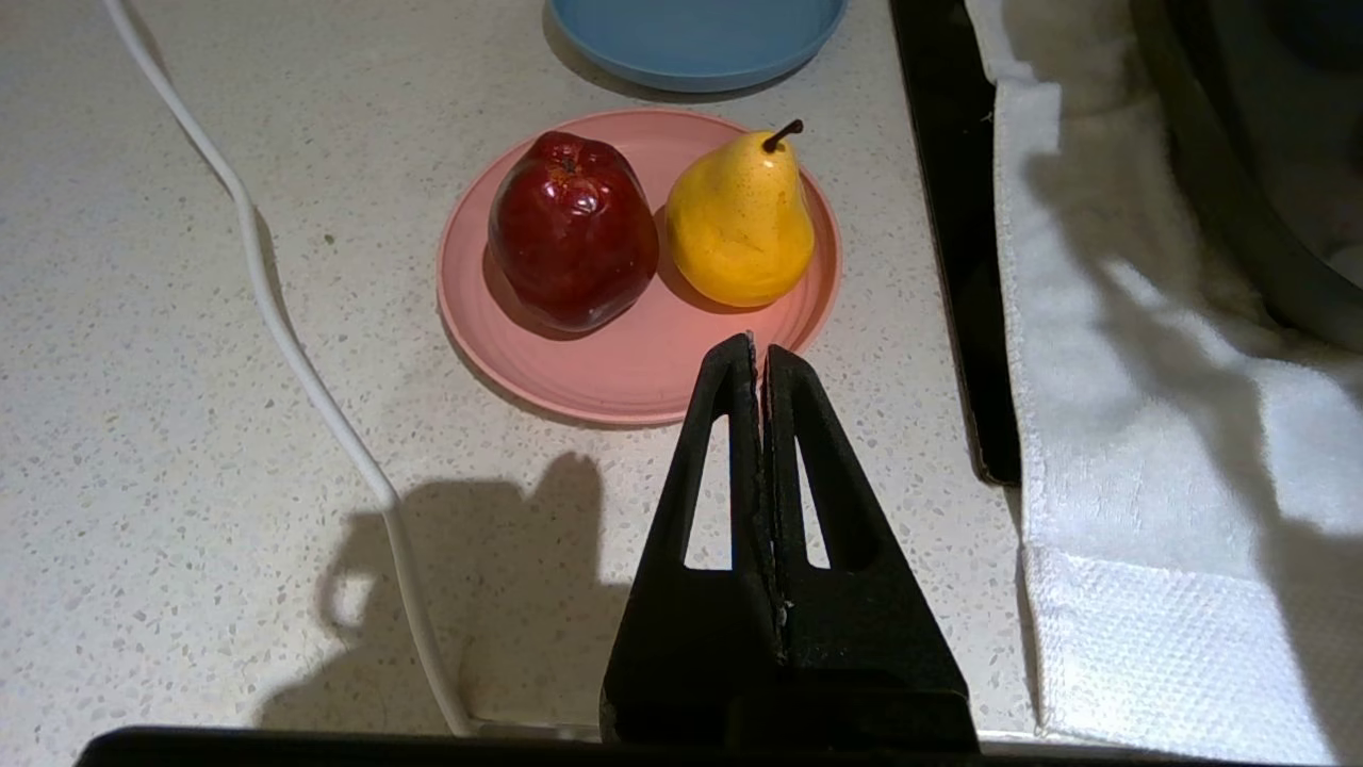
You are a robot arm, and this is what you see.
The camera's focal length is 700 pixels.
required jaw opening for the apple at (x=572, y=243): 7.3 cm.
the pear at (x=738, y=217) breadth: 6.2 cm.
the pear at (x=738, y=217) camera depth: 28.6 cm.
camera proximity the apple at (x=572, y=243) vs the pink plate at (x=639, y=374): The apple.
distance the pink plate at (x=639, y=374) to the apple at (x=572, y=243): 7.2 cm.
